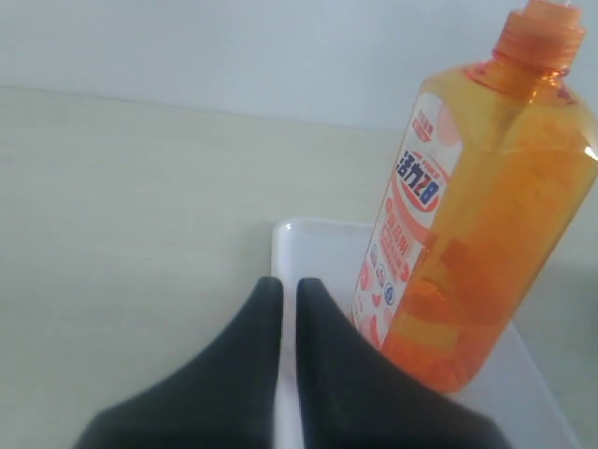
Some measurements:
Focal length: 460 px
**Question:** What is the depth value of the spot at pixel (341, 31) (meters)?
**Answer:** 0.618

**Question:** Between the spot at pixel (517, 352) and the spot at pixel (281, 158), what's closest to the camera?
**Answer:** spot at pixel (517, 352)

**Question:** How far off is the spot at pixel (341, 74) from whoever took this picture (meters)?
**Answer:** 0.653

**Question:** Please determine how far apart the spot at pixel (179, 41) and the spot at pixel (341, 31) are. (in meters)
**Answer:** 0.217

